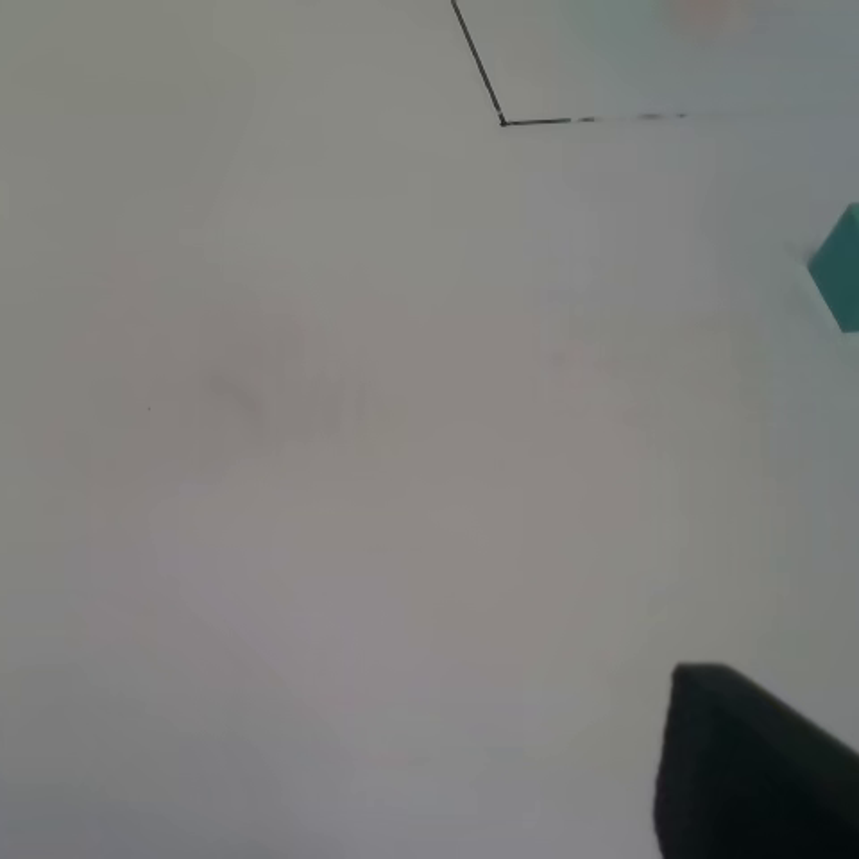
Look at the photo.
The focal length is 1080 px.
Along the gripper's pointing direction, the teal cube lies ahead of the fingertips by 35.5 centimetres.
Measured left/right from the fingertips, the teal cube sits 22.6 centimetres right.
